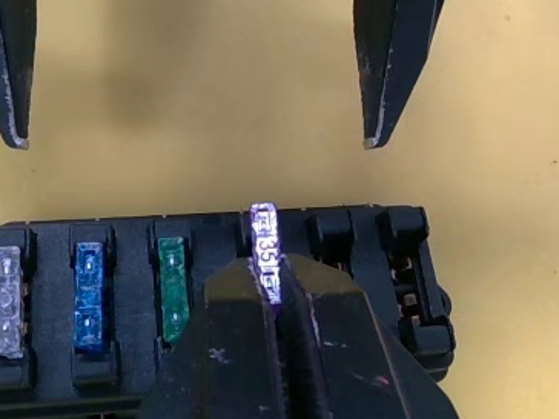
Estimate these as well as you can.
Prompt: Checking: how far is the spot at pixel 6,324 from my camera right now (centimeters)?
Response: 11.0 centimetres

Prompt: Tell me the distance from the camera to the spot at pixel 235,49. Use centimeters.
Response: 16.6 centimetres

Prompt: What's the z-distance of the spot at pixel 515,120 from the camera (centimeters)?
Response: 17.5 centimetres

